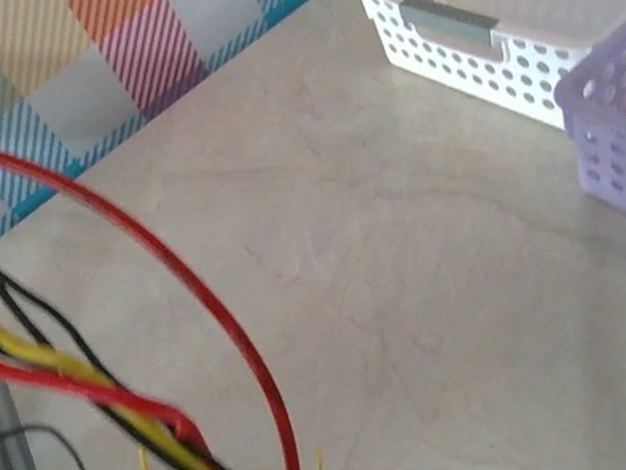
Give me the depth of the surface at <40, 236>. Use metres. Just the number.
0.572
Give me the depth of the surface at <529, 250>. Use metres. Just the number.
0.388
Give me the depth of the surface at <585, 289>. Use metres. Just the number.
0.361
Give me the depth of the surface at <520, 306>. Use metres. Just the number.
0.367
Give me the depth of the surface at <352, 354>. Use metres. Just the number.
0.383
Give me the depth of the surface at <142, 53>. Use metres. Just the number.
0.645
